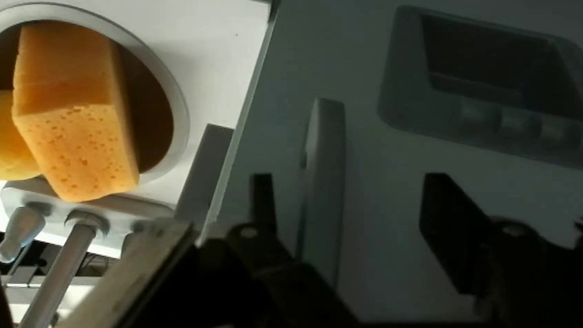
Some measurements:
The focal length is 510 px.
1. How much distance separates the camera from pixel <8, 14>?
0.314 m
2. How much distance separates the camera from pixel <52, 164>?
0.317 m
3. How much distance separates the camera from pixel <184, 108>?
0.342 m
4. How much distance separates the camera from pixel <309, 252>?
0.148 m
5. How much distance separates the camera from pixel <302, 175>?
0.198 m
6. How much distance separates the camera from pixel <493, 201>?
0.207 m
